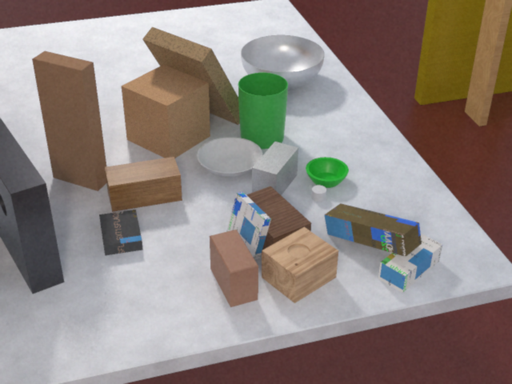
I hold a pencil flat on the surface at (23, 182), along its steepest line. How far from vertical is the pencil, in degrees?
90
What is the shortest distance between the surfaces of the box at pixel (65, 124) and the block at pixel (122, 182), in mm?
16
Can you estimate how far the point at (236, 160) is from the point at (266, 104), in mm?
111
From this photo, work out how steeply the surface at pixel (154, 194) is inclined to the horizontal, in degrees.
90
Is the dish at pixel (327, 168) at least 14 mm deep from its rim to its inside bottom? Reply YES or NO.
YES
